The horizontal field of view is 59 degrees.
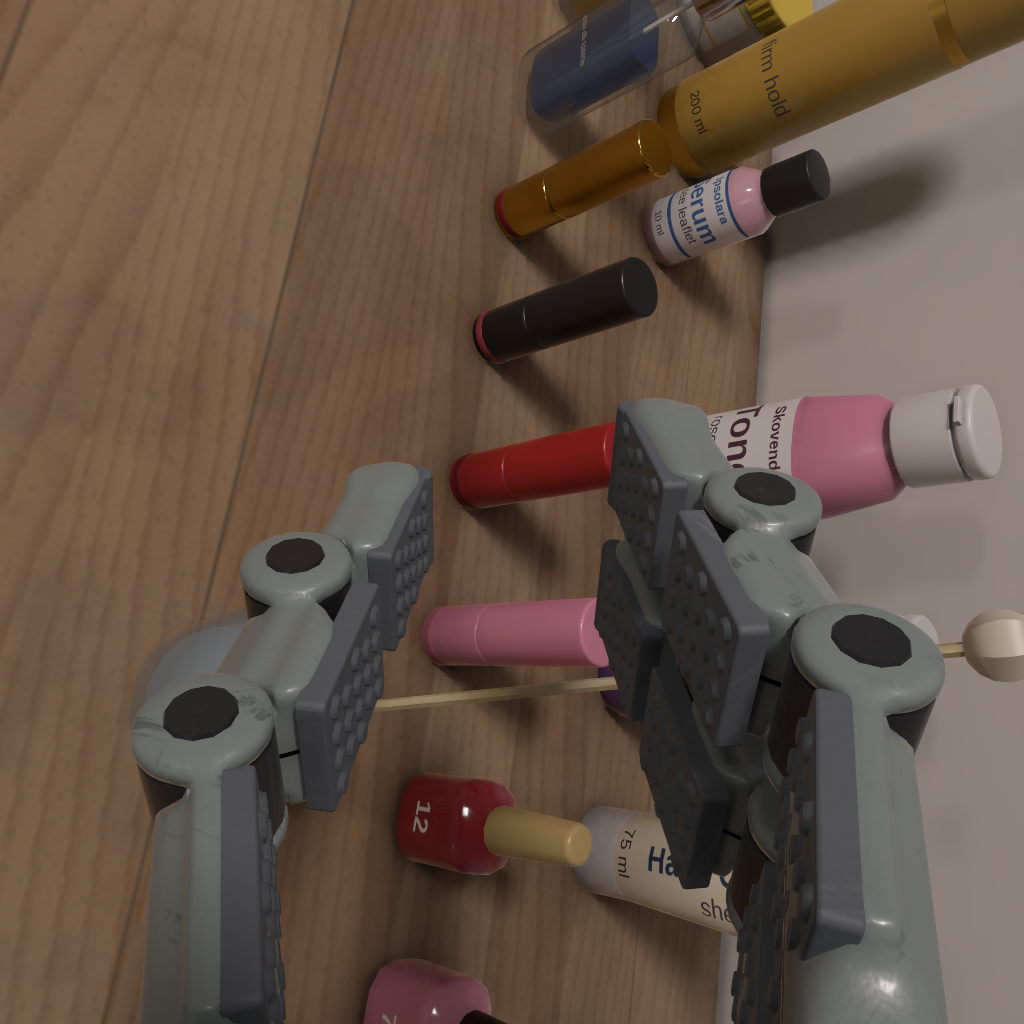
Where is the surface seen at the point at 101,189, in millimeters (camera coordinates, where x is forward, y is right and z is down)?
(253, -114, -90)

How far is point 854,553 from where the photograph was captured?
445mm

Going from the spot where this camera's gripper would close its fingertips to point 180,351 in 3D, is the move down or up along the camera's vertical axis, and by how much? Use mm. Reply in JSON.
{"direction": "up", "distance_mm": 52}

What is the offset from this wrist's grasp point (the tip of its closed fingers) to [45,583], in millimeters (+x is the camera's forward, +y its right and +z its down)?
(85, -120, 13)

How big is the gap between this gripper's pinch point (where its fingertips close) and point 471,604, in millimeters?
193

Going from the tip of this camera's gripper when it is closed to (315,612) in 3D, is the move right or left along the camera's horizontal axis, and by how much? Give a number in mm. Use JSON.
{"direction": "left", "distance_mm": 26}

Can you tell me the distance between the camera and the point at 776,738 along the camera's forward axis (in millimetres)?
98

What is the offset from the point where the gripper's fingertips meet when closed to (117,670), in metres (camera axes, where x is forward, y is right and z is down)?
(0.096, -0.106, 0.037)

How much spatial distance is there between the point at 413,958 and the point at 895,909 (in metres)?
0.263

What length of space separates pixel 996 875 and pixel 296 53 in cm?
40.5

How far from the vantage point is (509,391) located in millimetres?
364

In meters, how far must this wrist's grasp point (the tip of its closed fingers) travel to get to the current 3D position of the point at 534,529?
0.220

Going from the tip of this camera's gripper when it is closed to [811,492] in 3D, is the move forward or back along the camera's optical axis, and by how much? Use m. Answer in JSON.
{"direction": "back", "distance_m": 0.029}

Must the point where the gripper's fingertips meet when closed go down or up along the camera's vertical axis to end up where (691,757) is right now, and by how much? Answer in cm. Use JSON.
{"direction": "down", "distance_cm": 2.6}

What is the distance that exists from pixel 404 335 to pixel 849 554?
9.92 inches

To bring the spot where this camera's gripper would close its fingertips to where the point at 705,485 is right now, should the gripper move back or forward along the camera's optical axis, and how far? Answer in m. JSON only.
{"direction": "back", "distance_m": 0.024}

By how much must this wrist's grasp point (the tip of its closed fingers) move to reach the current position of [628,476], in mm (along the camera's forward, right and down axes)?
(-10, 16, -10)

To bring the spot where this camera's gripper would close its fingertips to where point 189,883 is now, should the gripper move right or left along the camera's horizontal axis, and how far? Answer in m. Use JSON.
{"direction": "left", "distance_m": 0.030}

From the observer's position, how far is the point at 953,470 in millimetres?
315

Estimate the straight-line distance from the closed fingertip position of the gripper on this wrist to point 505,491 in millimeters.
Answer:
173
